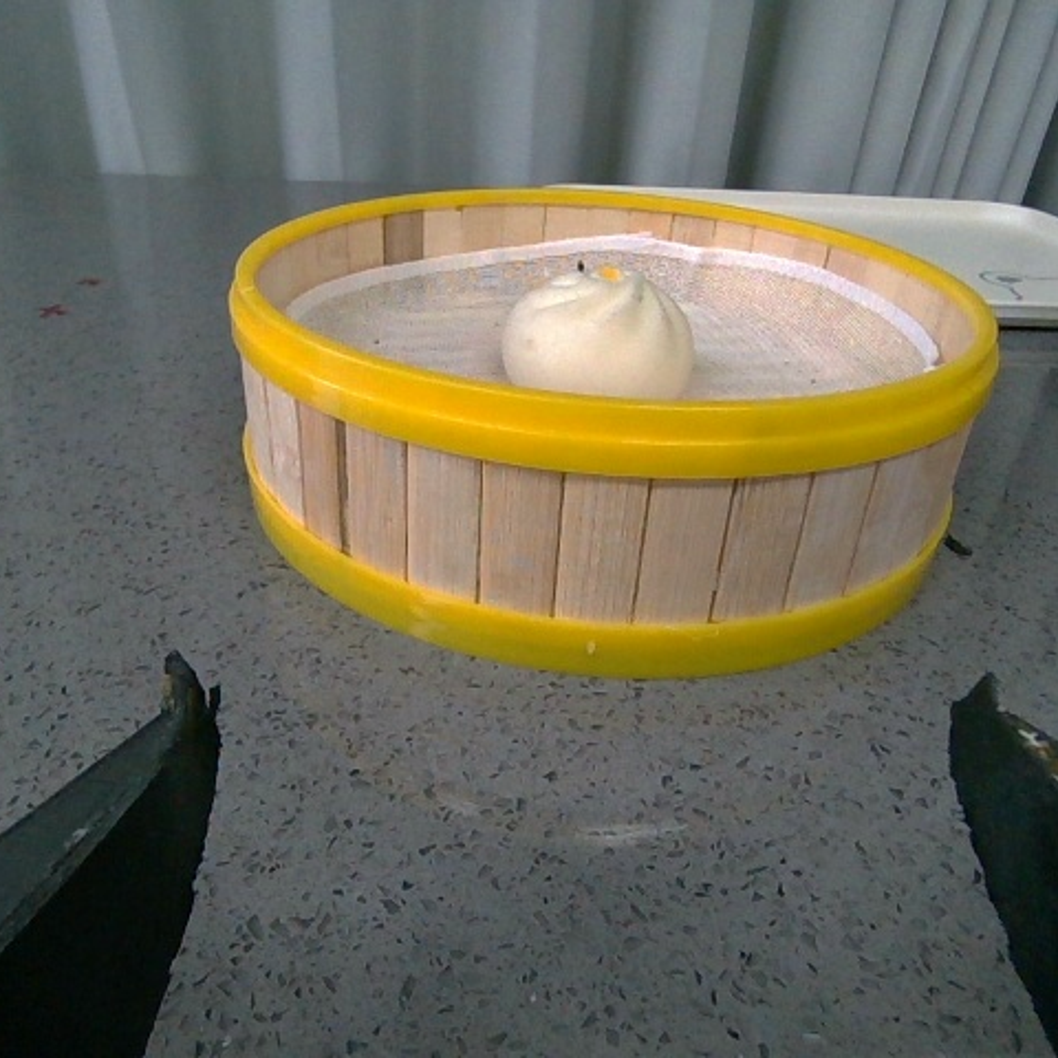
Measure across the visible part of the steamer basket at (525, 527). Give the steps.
Real span: about 17.6 cm
Edges: (245, 392), (954, 473)
Span in the image = sqrt((954 - 245)^2 + (473 - 392)^2) = 714 px
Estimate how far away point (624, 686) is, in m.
0.201
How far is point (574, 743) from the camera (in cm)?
18.5
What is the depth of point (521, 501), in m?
0.182
